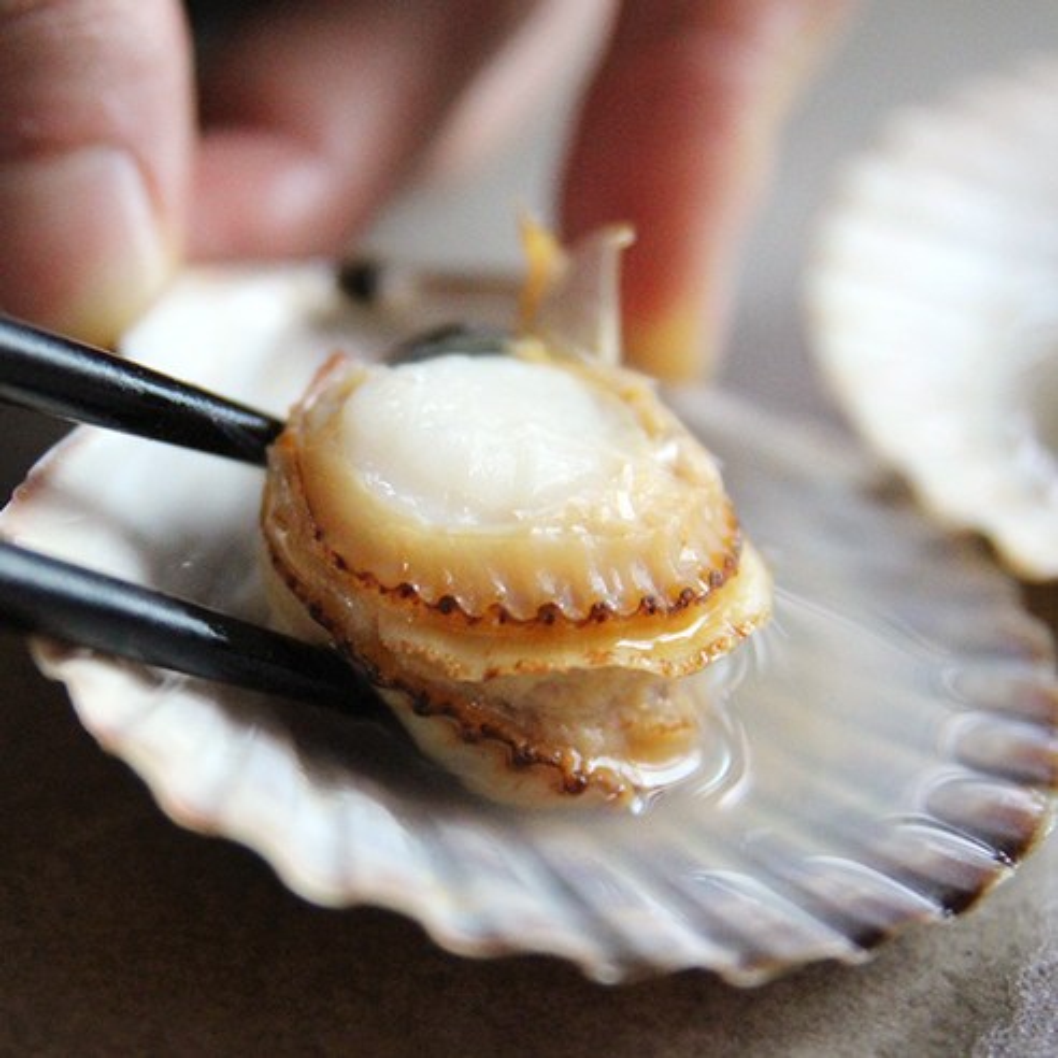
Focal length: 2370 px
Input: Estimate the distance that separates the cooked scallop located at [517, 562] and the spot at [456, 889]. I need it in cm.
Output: 2.5 cm
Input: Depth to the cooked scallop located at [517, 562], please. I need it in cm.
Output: 17.5 cm
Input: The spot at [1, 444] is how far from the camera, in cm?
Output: 20.1 cm
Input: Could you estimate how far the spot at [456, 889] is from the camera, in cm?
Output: 16.6 cm
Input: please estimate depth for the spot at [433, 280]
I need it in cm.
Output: 21.9 cm
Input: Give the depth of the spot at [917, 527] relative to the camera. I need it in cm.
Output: 21.9 cm
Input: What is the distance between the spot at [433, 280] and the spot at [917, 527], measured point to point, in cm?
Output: 5.0 cm
